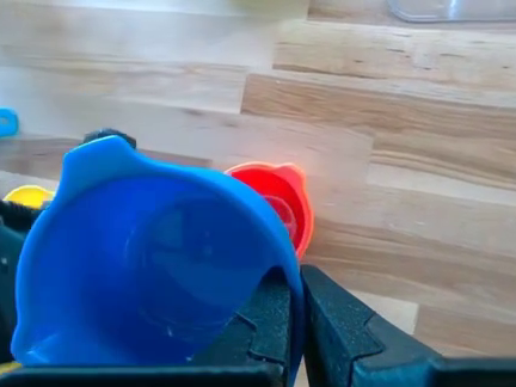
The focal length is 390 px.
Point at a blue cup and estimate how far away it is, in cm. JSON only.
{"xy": [157, 240], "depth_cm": 13.0}
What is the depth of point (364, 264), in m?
0.317
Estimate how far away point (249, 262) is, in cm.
12.8
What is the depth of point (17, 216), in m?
0.200
